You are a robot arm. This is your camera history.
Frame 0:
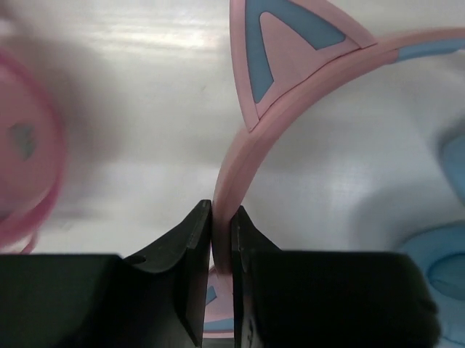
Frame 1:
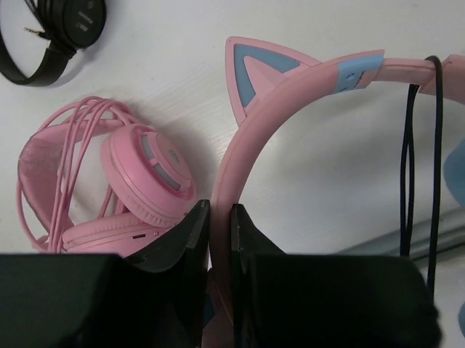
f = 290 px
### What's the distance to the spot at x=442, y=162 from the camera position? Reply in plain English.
Looks like 27.6cm.

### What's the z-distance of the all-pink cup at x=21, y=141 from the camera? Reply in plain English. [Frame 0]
12.9cm from the camera.

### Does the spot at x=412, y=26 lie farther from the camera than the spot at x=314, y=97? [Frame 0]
yes

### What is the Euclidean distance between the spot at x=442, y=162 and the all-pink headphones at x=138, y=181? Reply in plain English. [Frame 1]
About 28.6cm, straight-line.

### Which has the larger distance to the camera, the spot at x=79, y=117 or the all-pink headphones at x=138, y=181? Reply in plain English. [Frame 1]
The spot at x=79, y=117, it's more distant.

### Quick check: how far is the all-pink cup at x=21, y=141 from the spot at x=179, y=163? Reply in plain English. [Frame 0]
~8.3cm

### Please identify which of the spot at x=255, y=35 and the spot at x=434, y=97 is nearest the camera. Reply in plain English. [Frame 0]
It looks like the spot at x=255, y=35 is nearer.

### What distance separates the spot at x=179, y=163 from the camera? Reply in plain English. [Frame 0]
It's roughly 18.3cm from the lens.

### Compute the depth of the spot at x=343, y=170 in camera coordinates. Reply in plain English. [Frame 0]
Close to 17.9cm.

